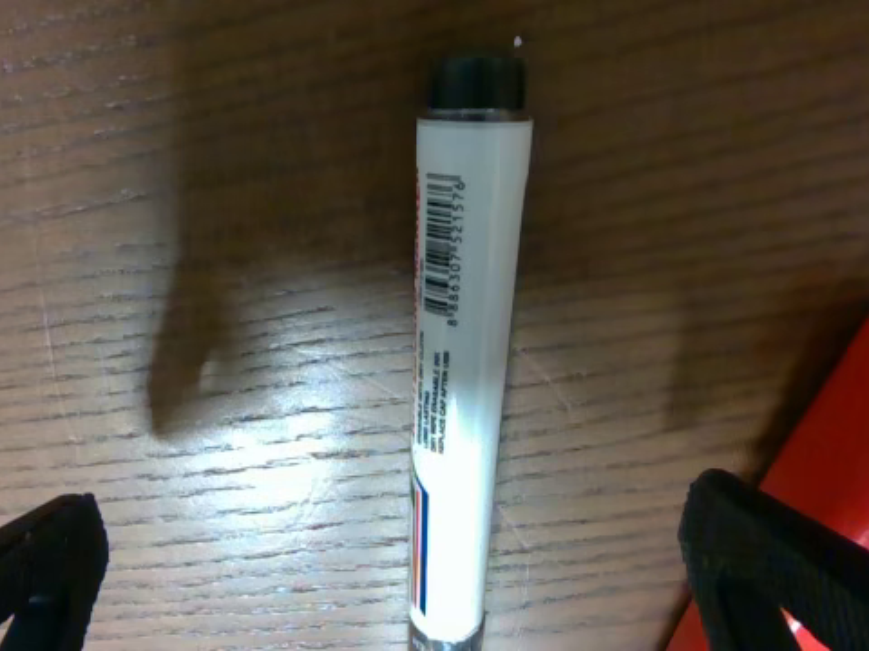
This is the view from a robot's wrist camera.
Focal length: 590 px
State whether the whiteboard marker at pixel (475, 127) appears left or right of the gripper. Right, judging by the image.
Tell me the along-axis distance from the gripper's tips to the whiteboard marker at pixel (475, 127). 0.9 centimetres along the approach axis.
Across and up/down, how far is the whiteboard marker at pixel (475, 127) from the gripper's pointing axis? Go 1.3 centimetres to the right and 6.2 centimetres up.
